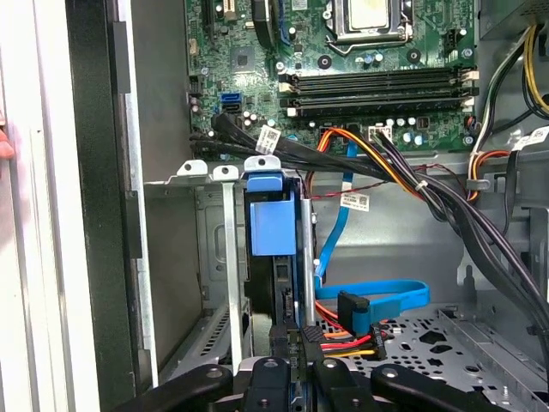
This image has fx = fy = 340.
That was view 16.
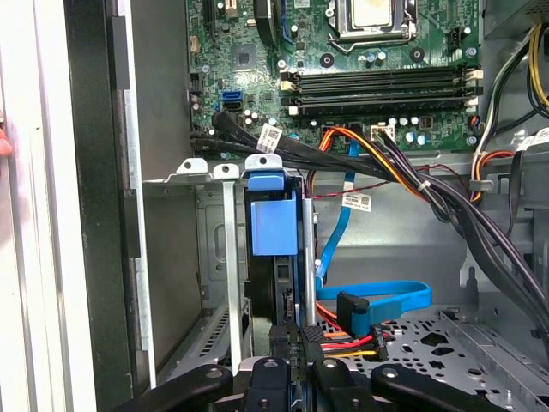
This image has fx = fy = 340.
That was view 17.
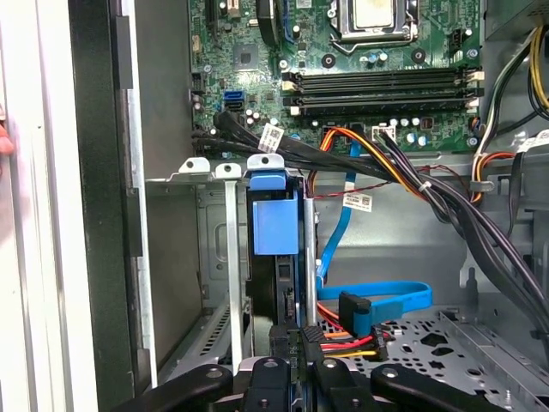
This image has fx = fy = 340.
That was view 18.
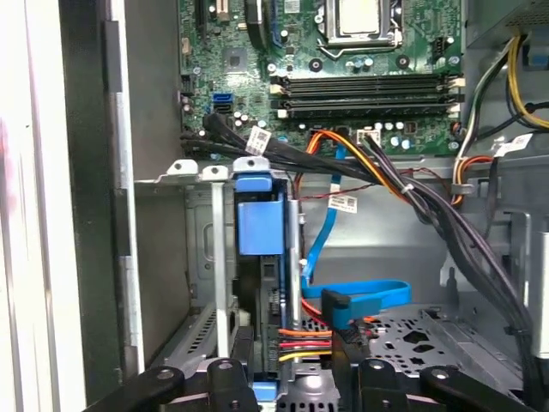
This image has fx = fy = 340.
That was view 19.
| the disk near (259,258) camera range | 17.4 centimeters. |
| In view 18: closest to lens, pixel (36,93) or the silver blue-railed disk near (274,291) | The silver blue-railed disk near (274,291). |
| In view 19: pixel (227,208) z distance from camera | 17.5 centimeters. |
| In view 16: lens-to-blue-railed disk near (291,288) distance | 17.4 centimeters. |
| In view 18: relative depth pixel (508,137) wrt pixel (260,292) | 12.0 centimeters. |
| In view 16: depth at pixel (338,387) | 9.7 centimeters. |
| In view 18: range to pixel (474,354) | 23.9 centimeters. |
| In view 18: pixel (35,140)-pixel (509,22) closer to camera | Pixel (509,22). |
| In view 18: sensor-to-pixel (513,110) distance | 28.7 centimeters. |
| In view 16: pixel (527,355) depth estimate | 23.4 centimeters. |
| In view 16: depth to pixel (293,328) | 16.4 centimeters. |
